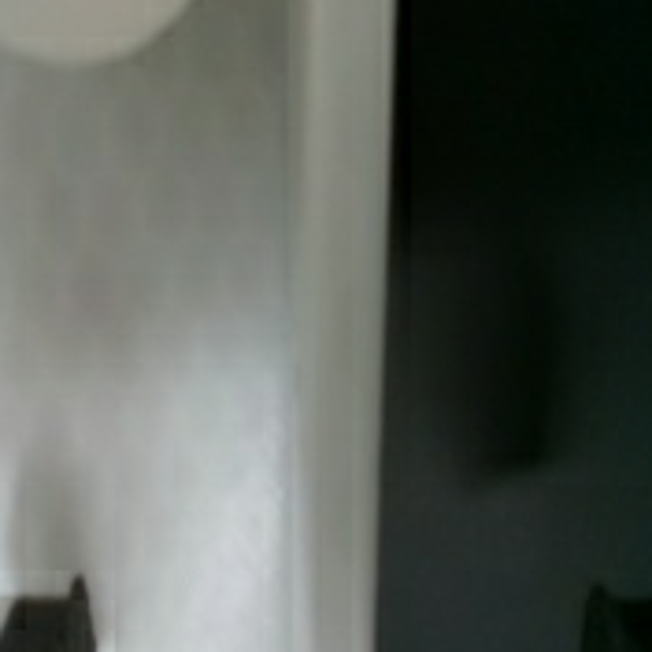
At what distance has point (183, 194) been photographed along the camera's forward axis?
0.089 metres

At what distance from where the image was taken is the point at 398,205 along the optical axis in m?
0.095

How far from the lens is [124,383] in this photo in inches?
3.68

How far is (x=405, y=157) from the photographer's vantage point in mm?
94

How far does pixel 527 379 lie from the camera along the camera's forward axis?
0.106m

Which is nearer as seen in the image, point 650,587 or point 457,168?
point 457,168

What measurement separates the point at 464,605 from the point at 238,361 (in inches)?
2.06

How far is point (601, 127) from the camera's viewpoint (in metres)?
0.098

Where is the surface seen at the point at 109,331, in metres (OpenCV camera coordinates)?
(-0.034, 0.000, 0.091)

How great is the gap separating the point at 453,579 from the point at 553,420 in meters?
0.025

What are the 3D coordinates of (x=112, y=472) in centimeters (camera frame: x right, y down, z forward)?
(-3.6, 1.4, 9.6)

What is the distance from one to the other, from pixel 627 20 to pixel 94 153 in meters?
0.083

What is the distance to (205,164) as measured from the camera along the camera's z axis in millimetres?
89

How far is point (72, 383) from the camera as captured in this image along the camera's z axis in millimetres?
92

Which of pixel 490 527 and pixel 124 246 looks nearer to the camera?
pixel 124 246

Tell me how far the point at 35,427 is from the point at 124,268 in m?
0.021

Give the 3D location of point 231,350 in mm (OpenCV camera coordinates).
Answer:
(-15, 2, 95)

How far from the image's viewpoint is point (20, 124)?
83 mm

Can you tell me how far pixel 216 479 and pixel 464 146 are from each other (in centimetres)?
5.2
